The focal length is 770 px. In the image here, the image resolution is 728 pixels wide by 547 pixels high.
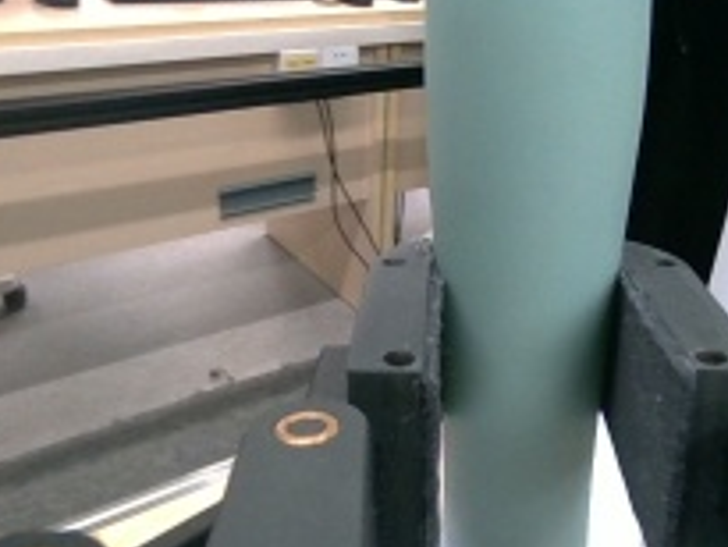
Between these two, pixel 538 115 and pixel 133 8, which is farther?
pixel 133 8

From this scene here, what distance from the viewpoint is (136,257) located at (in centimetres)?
213.3

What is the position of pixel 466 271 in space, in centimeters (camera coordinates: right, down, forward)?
(1.2, 0.0, 9.1)

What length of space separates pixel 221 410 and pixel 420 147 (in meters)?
0.70

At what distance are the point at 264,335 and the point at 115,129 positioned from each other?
2.052 ft

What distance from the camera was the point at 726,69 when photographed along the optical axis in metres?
1.30

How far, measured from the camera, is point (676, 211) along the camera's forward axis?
57.53 inches

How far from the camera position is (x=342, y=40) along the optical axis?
1462 mm

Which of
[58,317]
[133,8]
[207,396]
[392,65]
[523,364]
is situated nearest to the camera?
[523,364]

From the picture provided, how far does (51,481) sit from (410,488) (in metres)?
1.49

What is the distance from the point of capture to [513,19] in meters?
0.08

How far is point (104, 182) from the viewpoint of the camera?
1.42 meters

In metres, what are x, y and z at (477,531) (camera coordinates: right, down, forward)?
(0.016, 0.037, 0.109)

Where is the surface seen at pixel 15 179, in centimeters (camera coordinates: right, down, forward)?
(-57.4, -15.7, 134.3)

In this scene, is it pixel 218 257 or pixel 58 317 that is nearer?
pixel 58 317

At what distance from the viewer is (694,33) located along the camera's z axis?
1339 millimetres

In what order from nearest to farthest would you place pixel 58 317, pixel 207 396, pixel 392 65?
pixel 392 65, pixel 207 396, pixel 58 317

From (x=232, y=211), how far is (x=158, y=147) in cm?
20.3

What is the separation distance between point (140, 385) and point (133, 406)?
0.07 m

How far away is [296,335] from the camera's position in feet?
6.01

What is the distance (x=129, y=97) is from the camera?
1.06 metres

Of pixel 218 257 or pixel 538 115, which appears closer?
pixel 538 115
